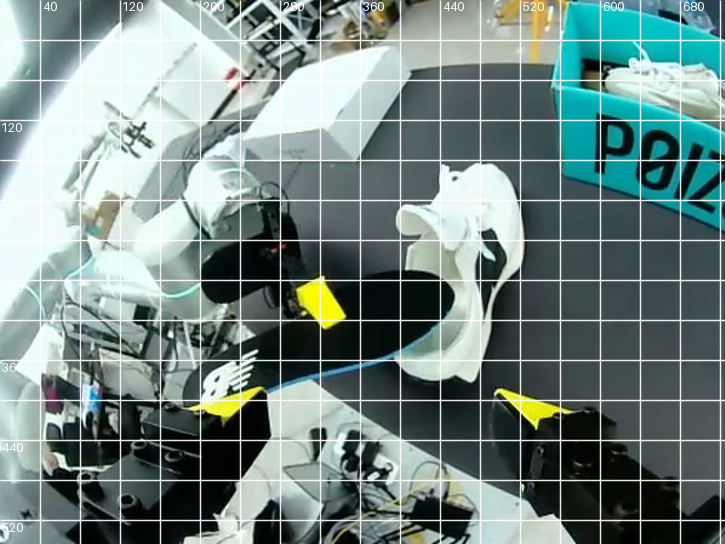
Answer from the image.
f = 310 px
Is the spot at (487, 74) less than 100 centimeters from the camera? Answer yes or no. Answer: yes
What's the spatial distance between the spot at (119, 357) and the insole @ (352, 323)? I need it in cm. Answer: about 239.5 centimeters
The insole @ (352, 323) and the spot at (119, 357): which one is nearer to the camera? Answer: the insole @ (352, 323)
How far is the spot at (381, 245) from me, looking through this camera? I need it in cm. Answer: about 49.2 centimeters
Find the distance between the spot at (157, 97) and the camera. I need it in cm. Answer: about 282.5 centimeters
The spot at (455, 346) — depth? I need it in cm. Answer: about 28.6 centimeters
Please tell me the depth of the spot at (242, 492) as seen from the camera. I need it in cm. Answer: about 138.6 centimeters
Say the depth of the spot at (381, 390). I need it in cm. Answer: about 40.0 centimeters
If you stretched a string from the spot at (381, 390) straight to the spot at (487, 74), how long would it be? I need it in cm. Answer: about 62.1 centimeters
